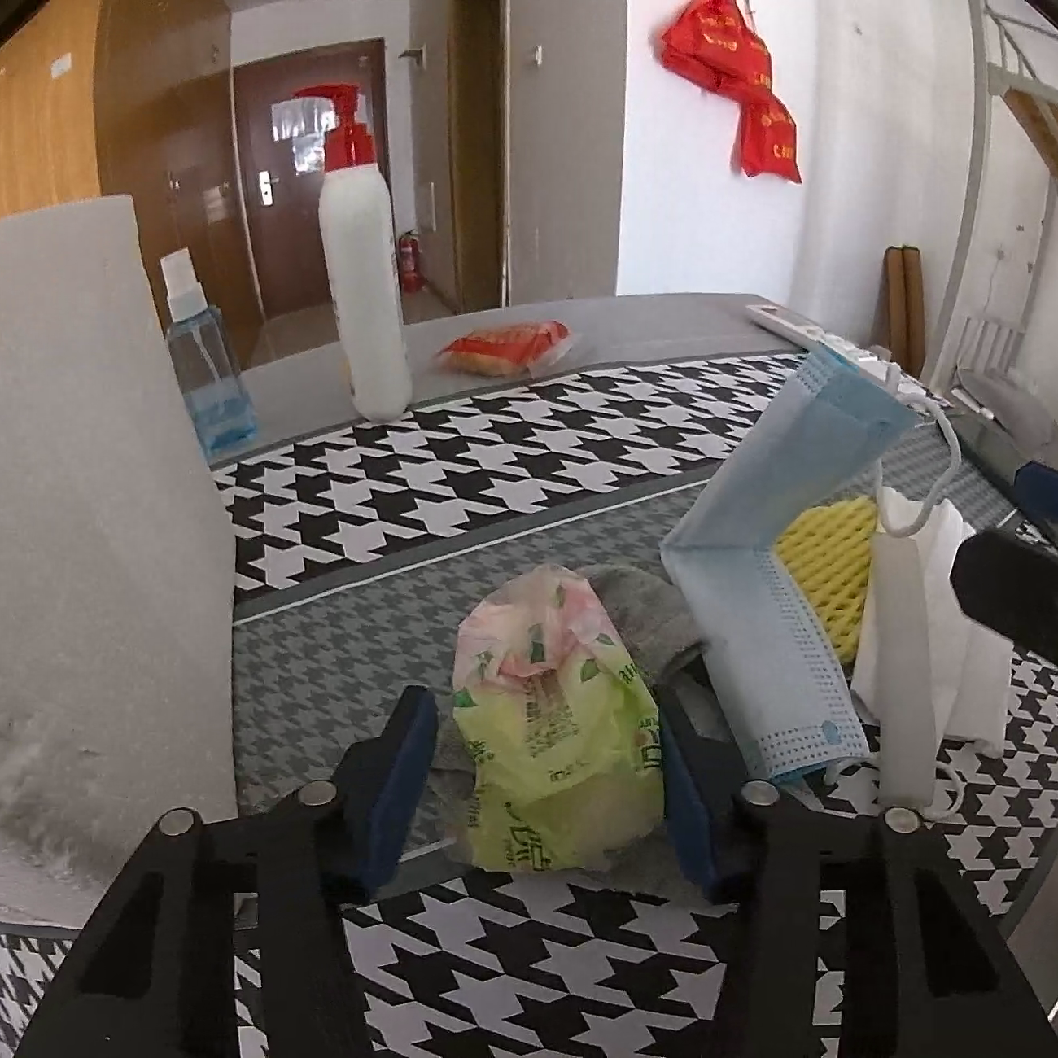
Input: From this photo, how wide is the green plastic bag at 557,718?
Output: 45 millimeters.
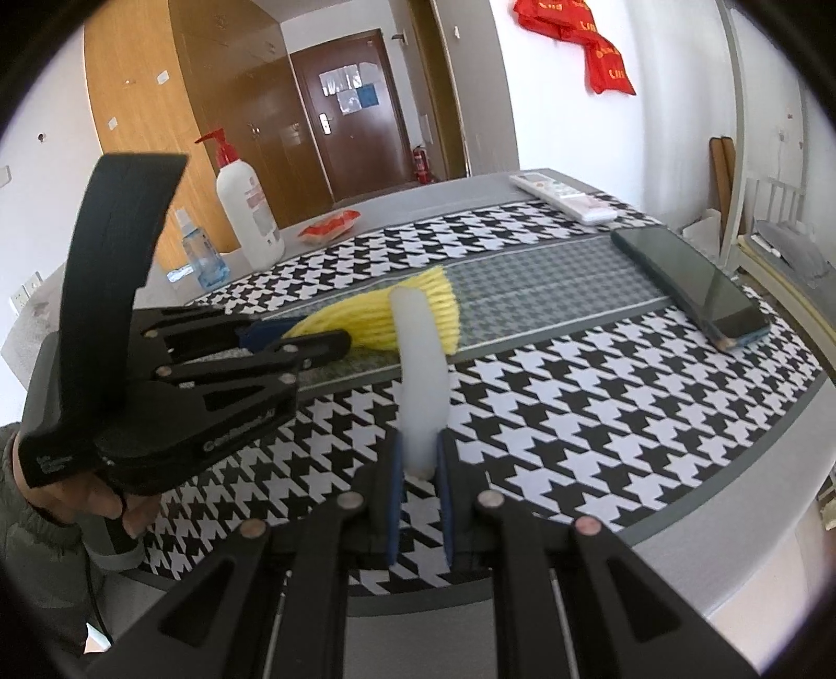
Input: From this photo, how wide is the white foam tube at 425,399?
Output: 21 millimeters.
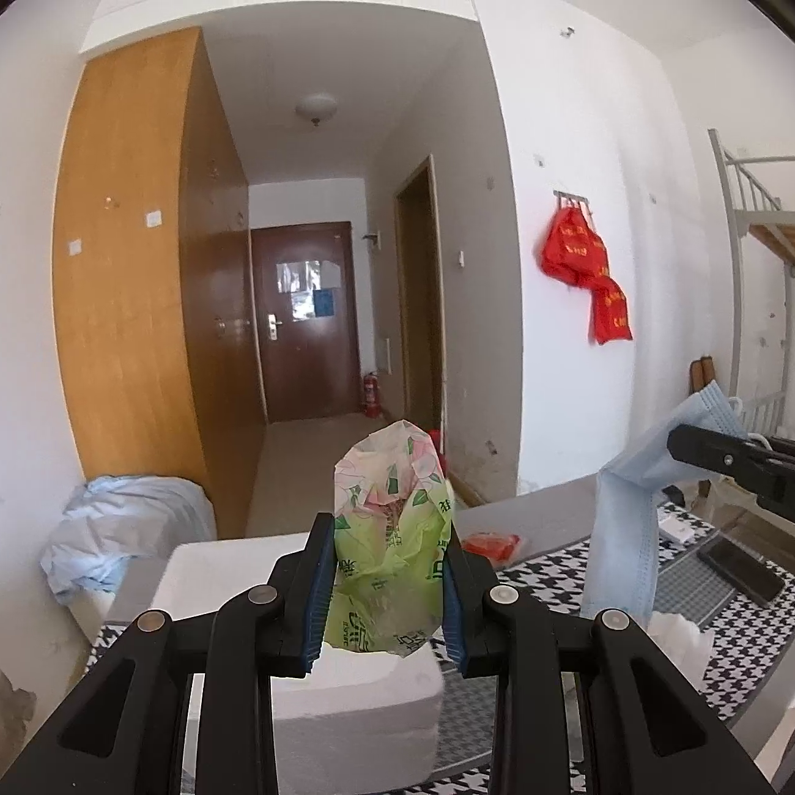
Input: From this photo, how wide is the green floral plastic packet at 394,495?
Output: 34 millimeters.
